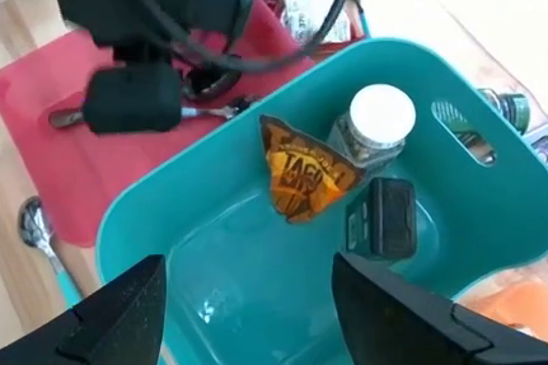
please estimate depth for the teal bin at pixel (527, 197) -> 27.2 centimeters
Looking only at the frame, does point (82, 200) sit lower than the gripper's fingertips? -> no
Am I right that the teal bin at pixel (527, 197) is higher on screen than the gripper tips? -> yes
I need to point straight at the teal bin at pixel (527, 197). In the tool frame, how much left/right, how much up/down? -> right: 19.4 centimeters; down: 3.5 centimeters
